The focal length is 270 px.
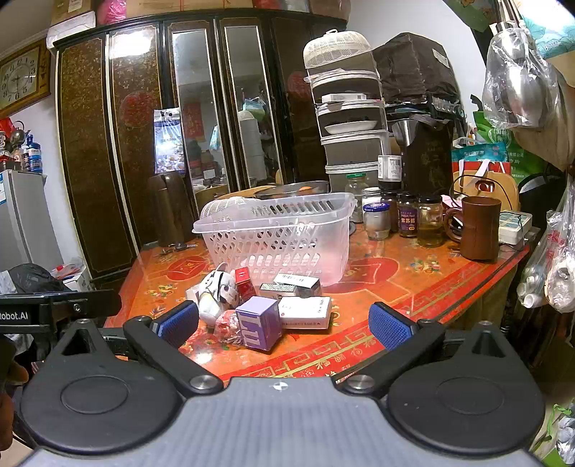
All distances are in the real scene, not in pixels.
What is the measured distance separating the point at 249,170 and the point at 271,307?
4.228ft

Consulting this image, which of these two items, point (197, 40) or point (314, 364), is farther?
point (197, 40)

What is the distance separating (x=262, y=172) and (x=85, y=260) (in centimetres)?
114.3

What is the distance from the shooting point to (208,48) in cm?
119.8

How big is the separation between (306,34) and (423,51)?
0.866m

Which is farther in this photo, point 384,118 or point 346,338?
point 384,118

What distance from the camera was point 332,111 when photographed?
762 mm

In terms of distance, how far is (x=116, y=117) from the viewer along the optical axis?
3.573 ft

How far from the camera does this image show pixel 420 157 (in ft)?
1.998

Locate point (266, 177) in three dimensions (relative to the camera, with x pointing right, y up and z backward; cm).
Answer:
(-10.8, 37.4, -154.5)

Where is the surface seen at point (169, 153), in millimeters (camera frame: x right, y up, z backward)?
(-575, 437, -1198)

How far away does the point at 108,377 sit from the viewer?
48mm

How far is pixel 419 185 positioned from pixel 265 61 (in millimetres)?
1253

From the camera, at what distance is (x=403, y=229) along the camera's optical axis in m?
0.589

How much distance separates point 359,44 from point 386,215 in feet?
1.858

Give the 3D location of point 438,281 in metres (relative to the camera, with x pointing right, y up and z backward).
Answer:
(0.253, -0.067, -0.385)

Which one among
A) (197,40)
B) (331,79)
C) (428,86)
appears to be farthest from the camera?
(197,40)

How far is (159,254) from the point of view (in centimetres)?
81.8

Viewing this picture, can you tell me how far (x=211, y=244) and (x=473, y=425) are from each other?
0.480 meters

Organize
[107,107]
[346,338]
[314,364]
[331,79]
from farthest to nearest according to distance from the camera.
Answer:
[107,107], [331,79], [346,338], [314,364]

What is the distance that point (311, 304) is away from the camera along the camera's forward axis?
1.135 feet

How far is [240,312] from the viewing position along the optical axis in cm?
30.6

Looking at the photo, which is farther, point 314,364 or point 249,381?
point 314,364
